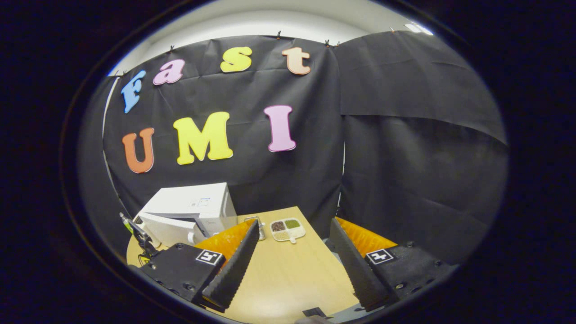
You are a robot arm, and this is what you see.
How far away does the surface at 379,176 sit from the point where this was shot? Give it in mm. Roughly 674 mm.
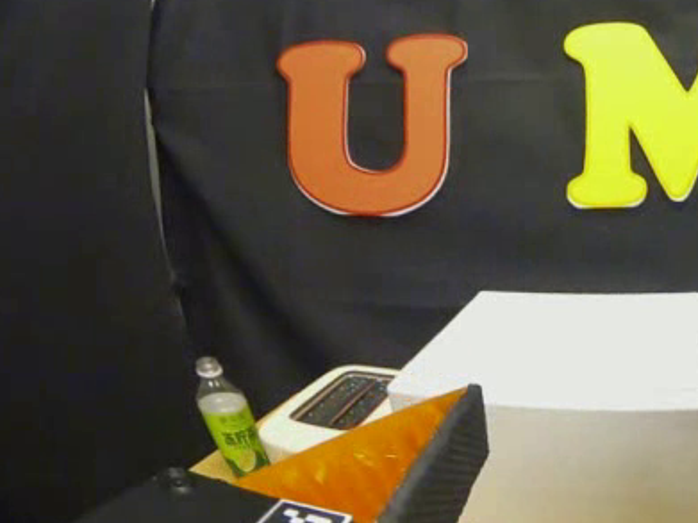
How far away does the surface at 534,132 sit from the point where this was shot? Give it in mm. Roughly 720 mm.
